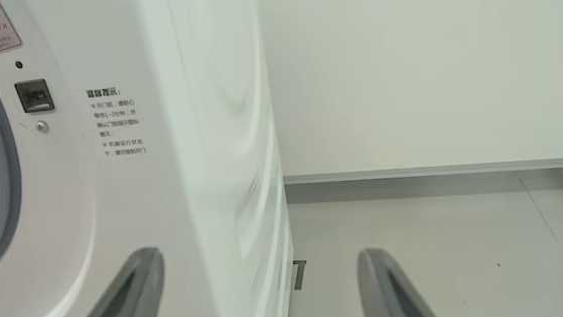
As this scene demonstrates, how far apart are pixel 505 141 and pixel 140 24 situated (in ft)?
2.693

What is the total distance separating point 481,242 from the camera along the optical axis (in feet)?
2.879

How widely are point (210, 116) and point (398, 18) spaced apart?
573mm

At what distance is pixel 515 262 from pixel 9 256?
2.446ft

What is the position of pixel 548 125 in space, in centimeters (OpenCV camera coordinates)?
(46.4, -5.4, 93.8)

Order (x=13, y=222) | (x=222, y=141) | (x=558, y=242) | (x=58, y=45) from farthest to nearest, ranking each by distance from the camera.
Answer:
(x=558, y=242)
(x=222, y=141)
(x=13, y=222)
(x=58, y=45)

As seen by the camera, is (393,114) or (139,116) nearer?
(139,116)

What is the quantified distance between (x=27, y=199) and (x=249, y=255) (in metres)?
0.210

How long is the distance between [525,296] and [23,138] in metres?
0.710

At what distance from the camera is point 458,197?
1.027m

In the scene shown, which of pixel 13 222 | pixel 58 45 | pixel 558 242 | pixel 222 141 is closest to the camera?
pixel 58 45

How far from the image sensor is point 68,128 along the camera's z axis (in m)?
0.325

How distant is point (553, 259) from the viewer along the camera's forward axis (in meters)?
0.814

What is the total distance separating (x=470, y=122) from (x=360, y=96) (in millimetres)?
203

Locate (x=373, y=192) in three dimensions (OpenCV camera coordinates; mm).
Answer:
(191, 74, 1094)

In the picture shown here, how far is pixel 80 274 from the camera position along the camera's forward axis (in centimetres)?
36.5

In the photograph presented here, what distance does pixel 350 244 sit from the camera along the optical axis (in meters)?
0.919

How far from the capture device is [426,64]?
90.6cm

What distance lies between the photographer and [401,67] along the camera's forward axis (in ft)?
2.990

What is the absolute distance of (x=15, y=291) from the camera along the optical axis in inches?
15.45

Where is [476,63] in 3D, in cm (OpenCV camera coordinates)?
(31.8, -15.4, 90.1)

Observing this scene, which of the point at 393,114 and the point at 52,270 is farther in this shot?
the point at 393,114

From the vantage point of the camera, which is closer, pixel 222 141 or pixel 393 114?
pixel 222 141
